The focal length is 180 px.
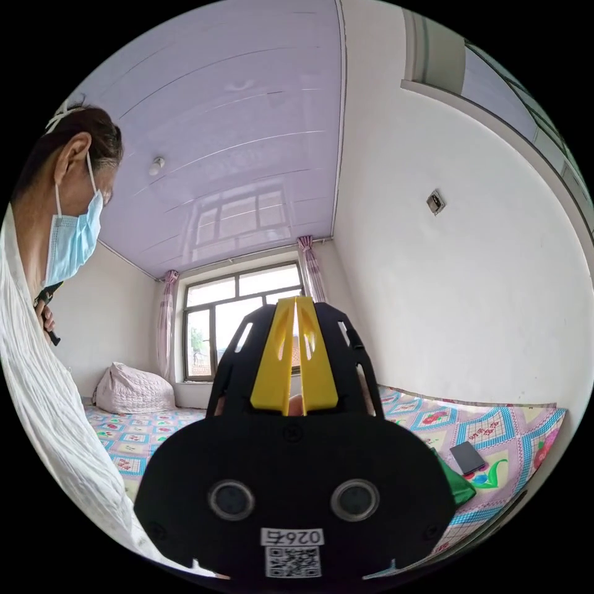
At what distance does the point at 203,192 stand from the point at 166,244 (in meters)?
1.350

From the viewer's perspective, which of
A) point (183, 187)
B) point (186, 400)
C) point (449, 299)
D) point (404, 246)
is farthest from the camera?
point (186, 400)

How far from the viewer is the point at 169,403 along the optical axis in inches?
87.74

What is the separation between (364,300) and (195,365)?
326.3 centimetres

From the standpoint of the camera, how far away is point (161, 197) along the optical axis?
174.6 centimetres

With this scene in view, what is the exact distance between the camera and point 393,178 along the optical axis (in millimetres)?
1055

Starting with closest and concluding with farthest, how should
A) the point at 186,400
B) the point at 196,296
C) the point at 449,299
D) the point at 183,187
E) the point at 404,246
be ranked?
the point at 449,299 → the point at 404,246 → the point at 183,187 → the point at 186,400 → the point at 196,296

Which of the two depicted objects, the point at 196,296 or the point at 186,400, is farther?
the point at 196,296

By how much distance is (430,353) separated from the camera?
107.1 cm

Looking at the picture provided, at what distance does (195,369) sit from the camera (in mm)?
2939

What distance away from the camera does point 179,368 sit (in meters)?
2.813

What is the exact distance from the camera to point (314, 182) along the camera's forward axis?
2.146 metres

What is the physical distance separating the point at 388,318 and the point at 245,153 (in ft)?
8.164

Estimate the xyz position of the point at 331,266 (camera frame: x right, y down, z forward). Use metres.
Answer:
(0.613, -0.612, 3.125)

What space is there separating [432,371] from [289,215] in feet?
9.129

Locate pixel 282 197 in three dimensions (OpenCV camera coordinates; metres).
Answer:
(-0.223, -1.515, 2.314)

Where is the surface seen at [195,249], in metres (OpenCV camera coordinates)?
(-1.934, -0.971, 2.908)

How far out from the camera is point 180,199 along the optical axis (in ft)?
6.268

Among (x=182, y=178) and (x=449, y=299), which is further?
(x=182, y=178)

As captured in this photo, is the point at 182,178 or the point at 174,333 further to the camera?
the point at 174,333

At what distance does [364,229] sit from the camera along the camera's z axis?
1.879 metres

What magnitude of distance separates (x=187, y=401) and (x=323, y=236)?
4018mm

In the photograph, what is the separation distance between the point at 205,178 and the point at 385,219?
218.4 cm
